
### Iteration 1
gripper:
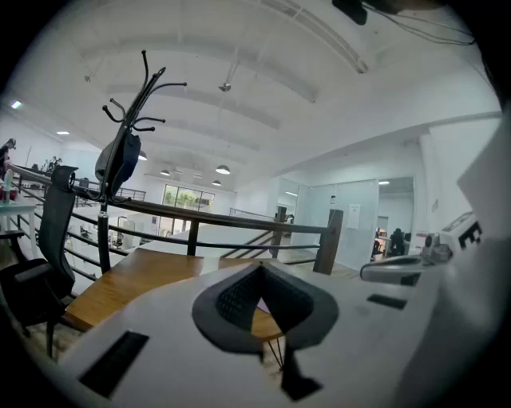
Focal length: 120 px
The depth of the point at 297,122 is 2.6 meters.

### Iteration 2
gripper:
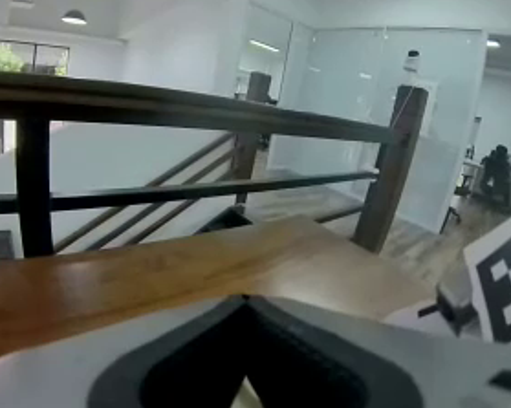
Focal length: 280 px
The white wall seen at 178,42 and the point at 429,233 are 4.2 meters apart.
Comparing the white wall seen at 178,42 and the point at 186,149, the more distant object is the white wall seen at 178,42.
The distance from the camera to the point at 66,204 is 0.5 meters.
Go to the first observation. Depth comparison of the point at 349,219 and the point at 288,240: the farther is the point at 288,240.
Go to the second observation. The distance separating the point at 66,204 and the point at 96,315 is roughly 0.3 meters.
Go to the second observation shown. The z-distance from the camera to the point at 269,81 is 2.4 meters.
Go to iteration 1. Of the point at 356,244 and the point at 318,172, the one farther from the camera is the point at 318,172.
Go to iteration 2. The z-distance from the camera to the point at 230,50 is 3.0 meters.
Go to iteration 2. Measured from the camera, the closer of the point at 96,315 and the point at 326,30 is the point at 96,315.
